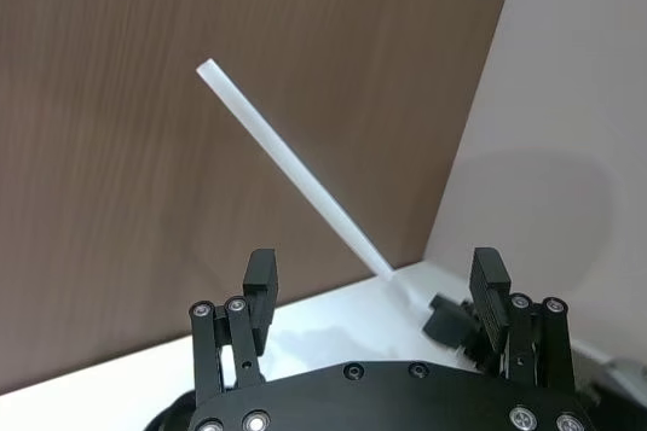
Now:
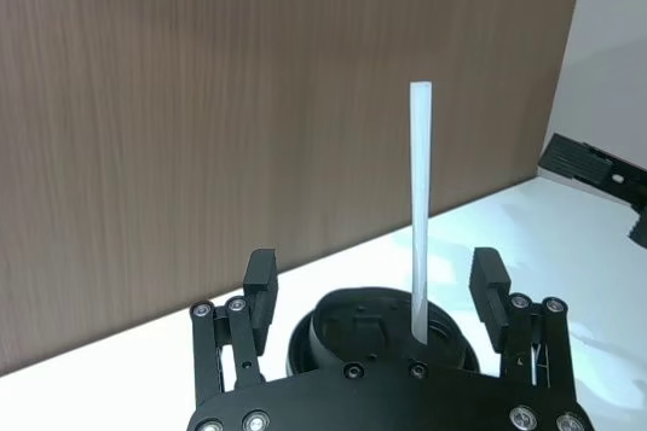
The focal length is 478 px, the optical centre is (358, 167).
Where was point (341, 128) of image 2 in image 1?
[236, 207]
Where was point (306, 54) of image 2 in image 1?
[209, 138]
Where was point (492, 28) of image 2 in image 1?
[391, 125]
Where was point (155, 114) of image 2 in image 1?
[42, 185]
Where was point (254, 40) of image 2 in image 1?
[158, 122]
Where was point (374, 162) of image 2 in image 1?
[265, 240]
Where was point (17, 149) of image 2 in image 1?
out of view
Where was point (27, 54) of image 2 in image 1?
out of view
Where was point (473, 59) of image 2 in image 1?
[371, 152]
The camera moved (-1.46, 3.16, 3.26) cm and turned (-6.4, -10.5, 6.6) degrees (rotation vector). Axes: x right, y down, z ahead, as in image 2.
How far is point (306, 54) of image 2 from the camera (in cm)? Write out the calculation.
In image 1: (209, 138)
Lens distortion: small
With the camera's turn undone = (209, 138) rotated by (6.4, 10.5, -6.6) degrees = (294, 98)
Shift in y = 98 − 54 = 44 px
Pixels from centre = 98 − 167 = -69 px
Depth = (focal length × move down − pixels from centre × move ahead) ÷ shift = (478 × 3.16 − (-69) × 3.26) ÷ 44 = (1510.48 − (-224.94)) ÷ 44 = 1735.42 ÷ 44 = 39.4 cm
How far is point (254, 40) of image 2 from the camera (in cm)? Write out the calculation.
In image 1: (158, 122)
Lens distortion: small
With the camera's turn undone = (158, 122) rotated by (6.4, 10.5, -6.6) degrees = (246, 89)
Shift in y = 89 − 40 = 49 px
Pixels from centre = 89 − 167 = -78 px
Depth = (focal length × move down − pixels from centre × move ahead) ÷ shift = (478 × 3.16 − (-78) × 3.26) ÷ 49 = (1510.48 − (-254.28)) ÷ 49 = 1764.76 ÷ 49 = 36.0 cm
